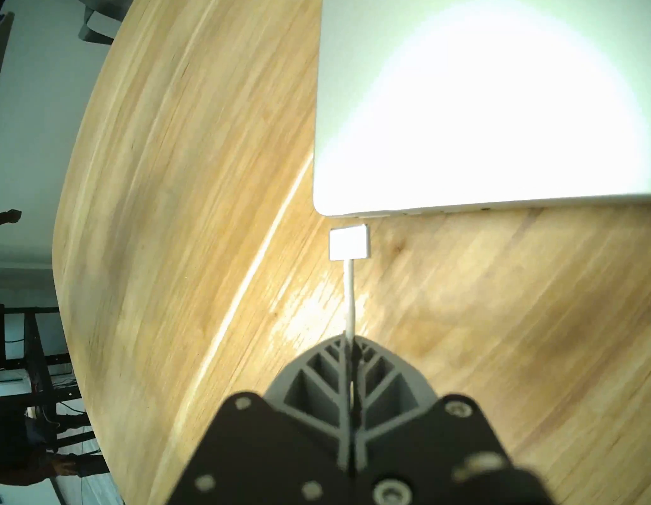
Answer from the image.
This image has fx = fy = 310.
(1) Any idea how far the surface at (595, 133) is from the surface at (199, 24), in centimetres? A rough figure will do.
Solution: Roughly 31 centimetres
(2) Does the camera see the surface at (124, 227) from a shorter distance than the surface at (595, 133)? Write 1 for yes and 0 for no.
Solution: 0
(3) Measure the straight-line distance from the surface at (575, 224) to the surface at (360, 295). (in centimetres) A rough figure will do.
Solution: Roughly 9 centimetres
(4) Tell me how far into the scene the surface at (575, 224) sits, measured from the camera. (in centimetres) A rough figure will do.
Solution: Roughly 10 centimetres
